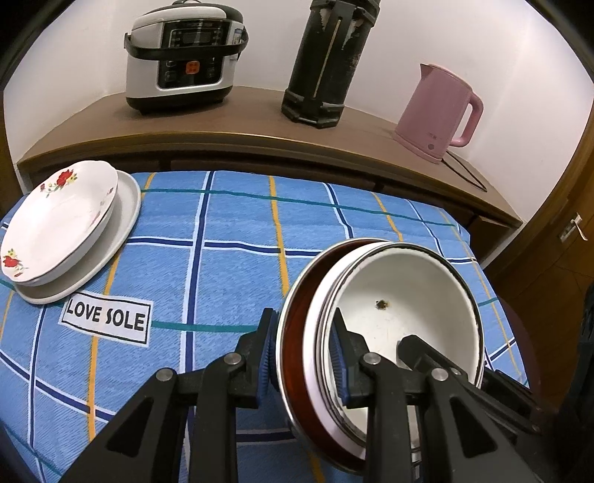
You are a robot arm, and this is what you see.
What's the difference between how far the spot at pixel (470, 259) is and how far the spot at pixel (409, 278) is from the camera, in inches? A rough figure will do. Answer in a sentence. The spot at pixel (470, 259) is more remote from the camera than the spot at pixel (409, 278) by 7 inches.
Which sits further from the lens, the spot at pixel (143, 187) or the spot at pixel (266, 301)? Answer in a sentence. Depth comparison of the spot at pixel (266, 301) and the spot at pixel (143, 187): the farther is the spot at pixel (143, 187).
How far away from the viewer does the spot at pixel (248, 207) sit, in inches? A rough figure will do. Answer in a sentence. The distance between the lens and the spot at pixel (248, 207) is 9 inches.
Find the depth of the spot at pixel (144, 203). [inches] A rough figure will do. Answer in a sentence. The distance between the camera and the spot at pixel (144, 203) comes out to 8 inches.
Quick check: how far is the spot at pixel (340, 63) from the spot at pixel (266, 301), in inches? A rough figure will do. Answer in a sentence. The vector from the spot at pixel (340, 63) to the spot at pixel (266, 301) has a length of 14 inches.
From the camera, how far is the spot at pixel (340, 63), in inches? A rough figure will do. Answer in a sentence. From where the picture was taken, the spot at pixel (340, 63) is about 10 inches away.
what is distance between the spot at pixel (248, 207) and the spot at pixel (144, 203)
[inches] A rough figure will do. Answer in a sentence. Between the spot at pixel (248, 207) and the spot at pixel (144, 203), the distance is 5 inches.
